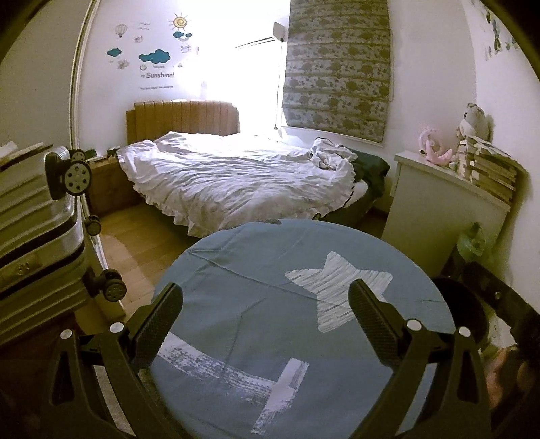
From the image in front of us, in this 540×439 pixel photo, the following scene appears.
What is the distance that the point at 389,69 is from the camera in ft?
4.23

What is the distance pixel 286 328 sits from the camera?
11.02 inches

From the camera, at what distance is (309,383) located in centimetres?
20.3

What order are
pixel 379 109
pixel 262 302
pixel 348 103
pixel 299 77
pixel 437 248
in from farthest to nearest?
pixel 299 77, pixel 348 103, pixel 379 109, pixel 437 248, pixel 262 302

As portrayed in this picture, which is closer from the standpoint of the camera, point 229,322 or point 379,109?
point 229,322

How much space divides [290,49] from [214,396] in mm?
2871

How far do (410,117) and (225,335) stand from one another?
2.11 m

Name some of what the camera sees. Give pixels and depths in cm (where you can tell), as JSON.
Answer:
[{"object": "white star", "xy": [333, 286], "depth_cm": 36.2}, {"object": "white cabinet", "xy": [442, 209], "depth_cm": 62.6}, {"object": "green bag", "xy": [473, 240]}, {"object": "silver suitcase", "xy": [37, 216]}, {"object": "white duvet", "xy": [236, 179]}]

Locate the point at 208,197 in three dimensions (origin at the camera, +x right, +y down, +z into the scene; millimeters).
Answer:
(-272, -139, 959)

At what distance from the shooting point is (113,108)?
154.1 centimetres

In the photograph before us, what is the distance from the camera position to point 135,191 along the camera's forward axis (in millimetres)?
1775

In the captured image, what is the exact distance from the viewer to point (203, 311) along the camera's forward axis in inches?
11.53

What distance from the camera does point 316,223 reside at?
56.4 centimetres

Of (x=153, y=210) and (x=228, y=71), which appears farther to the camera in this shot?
(x=228, y=71)

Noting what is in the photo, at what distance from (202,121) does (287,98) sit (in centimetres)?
111.2

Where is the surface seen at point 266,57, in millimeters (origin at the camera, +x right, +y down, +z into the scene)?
(5, -2194, 2059)

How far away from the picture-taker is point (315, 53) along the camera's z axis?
1.67 meters

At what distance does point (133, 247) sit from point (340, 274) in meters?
1.44
